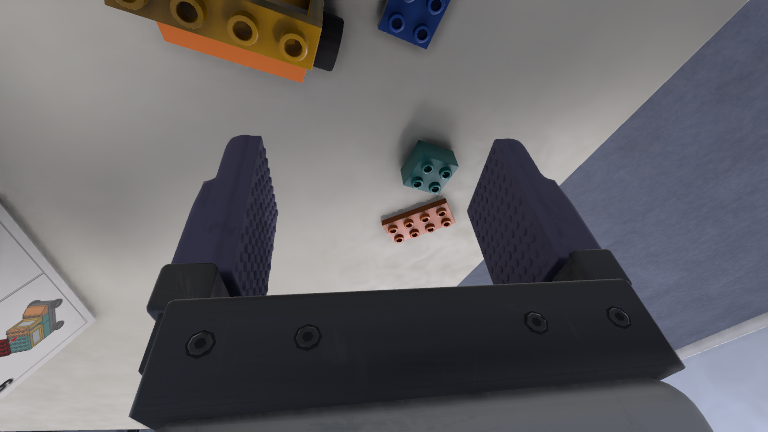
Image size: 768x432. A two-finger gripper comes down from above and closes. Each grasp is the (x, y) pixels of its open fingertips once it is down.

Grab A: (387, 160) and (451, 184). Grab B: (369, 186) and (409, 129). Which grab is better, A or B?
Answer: A

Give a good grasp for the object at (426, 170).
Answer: [[396, 154], [456, 173]]

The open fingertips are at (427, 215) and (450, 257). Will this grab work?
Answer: No

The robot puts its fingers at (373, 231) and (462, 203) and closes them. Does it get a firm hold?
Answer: Yes

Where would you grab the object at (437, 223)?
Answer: [[408, 203], [426, 236]]

